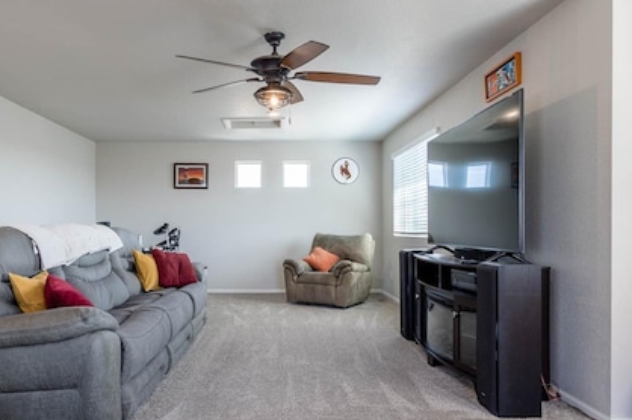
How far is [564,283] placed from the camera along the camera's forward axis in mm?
2690

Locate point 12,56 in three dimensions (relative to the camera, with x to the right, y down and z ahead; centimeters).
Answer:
(-250, -126, 330)

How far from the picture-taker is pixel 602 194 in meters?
2.46

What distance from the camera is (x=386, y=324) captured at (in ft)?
15.3

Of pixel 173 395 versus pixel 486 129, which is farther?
pixel 486 129

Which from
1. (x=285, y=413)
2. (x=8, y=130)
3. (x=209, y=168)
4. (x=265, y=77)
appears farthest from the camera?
(x=209, y=168)

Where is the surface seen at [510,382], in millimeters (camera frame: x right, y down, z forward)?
(1064, 972, 2385)

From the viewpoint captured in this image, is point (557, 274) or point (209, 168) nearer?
point (557, 274)

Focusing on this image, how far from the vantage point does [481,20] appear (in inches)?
123

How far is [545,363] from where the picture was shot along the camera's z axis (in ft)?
8.95

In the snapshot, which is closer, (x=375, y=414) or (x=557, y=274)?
(x=375, y=414)

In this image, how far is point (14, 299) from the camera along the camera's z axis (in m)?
2.15

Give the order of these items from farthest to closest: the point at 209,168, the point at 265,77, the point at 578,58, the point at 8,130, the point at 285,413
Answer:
the point at 209,168 > the point at 8,130 > the point at 265,77 > the point at 578,58 > the point at 285,413

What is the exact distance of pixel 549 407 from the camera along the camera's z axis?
2535 millimetres

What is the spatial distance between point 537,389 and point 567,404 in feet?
1.20

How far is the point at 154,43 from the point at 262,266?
4244mm

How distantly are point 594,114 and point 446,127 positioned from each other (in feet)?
6.87

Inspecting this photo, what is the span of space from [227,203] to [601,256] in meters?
5.29

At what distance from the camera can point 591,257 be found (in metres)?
2.49

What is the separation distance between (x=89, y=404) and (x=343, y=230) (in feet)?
17.7

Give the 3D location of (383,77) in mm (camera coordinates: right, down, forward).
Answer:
(598, -1220, 4157)

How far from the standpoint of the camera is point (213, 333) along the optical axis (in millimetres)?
4060

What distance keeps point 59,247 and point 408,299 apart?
298cm
